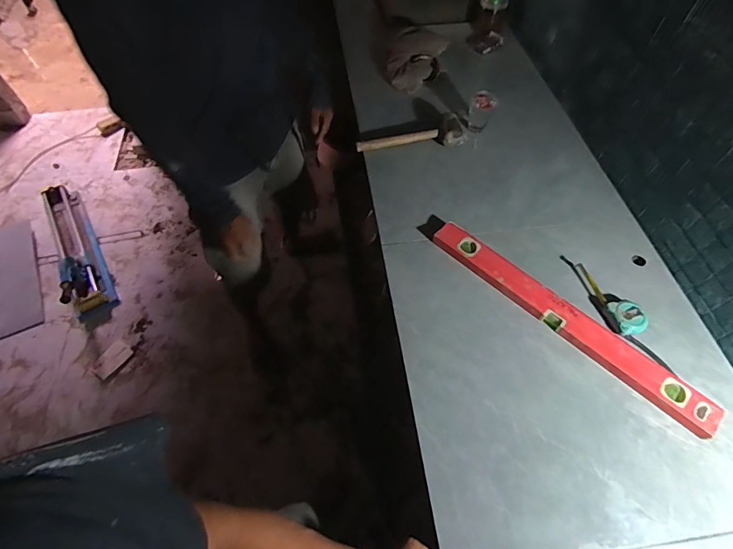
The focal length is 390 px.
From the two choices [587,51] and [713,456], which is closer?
[713,456]

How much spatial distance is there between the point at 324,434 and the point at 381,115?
3.490 ft

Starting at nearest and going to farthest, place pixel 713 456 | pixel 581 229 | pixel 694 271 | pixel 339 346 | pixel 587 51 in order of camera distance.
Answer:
1. pixel 713 456
2. pixel 694 271
3. pixel 581 229
4. pixel 587 51
5. pixel 339 346

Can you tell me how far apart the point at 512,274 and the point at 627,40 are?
587 mm

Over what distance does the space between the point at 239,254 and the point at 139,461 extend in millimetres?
664

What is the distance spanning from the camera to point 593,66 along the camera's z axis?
969mm

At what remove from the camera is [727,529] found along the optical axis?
565 millimetres

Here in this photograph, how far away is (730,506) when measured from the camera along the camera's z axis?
0.59m

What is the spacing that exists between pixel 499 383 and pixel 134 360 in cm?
143.3

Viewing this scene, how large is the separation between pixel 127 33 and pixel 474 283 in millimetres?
789

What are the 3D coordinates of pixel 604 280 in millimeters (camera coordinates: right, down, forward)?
(495, 12, 808)

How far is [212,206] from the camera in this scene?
37.85 inches

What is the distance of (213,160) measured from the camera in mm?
885

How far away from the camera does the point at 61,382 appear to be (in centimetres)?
148.4

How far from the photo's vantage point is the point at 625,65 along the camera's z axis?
86.5 cm

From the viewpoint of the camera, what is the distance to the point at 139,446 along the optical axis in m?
0.30

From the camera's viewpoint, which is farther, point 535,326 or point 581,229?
point 581,229

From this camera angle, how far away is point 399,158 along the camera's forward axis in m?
1.00

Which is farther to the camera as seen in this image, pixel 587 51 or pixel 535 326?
pixel 587 51

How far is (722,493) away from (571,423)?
22.7 centimetres

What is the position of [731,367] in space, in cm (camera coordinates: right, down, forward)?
(66.2, 16.8, 70.2)

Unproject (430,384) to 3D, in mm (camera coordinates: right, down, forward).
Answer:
(115, 197, 695)

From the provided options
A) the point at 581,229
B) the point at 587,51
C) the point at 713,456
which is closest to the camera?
the point at 713,456
